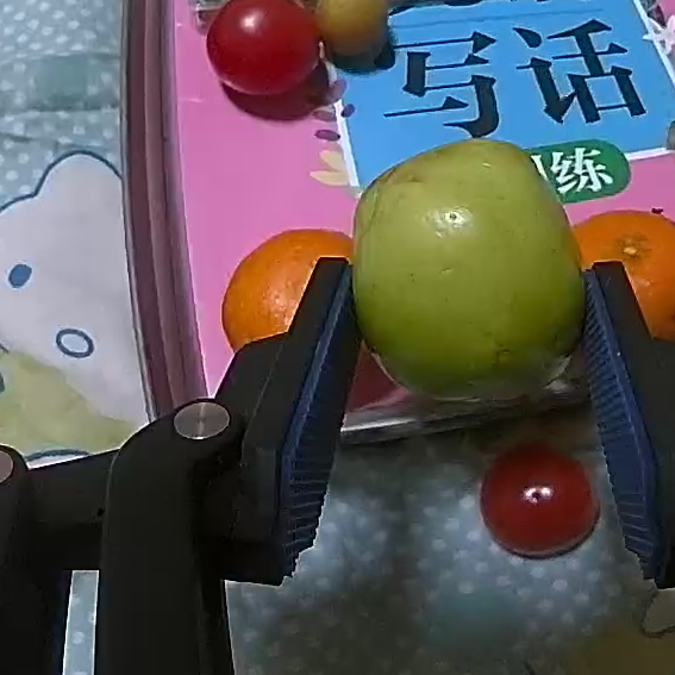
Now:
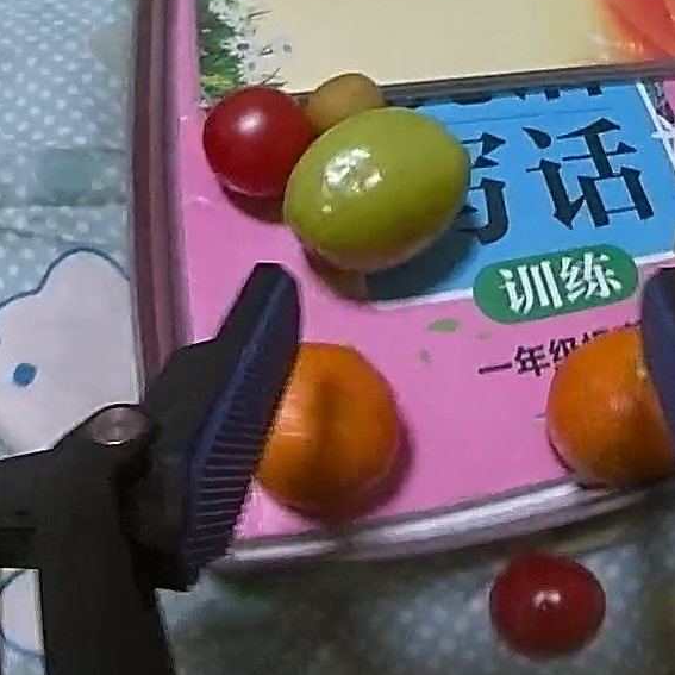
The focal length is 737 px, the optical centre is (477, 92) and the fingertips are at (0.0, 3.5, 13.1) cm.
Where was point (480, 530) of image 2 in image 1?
[470, 416]
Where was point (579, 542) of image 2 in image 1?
[571, 430]
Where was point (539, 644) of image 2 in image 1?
[531, 542]
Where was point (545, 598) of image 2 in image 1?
[535, 493]
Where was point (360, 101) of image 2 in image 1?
out of view
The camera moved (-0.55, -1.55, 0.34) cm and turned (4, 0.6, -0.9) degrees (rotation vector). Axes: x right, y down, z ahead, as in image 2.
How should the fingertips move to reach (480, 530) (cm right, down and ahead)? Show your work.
In image 1: (470, 416)
Lens distortion: too large to triangulate
Depth by eye ≈ 13.4 cm
Right of the camera ≈ 0.1 cm
Down from the camera ≈ 9.1 cm
From the fingertips = (right, down, depth) − fingertips = (0.1, 9.1, 13.4) − (0.0, 3.5, 13.1) = (0.1, 5.6, 0.3) cm
Between the fingers? no
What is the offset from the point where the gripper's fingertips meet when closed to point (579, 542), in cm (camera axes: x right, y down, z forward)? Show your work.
In image 1: (571, 430)
Lens distortion: too large to triangulate
Depth by eye ≈ 16.0 cm
Right of the camera ≈ 2.6 cm
Down from the camera ≈ 11.4 cm
From the fingertips = (right, down, depth) − fingertips = (2.6, 11.4, 16.0) − (0.0, 3.5, 13.1) = (2.6, 7.9, 2.9) cm
Between the fingers? no
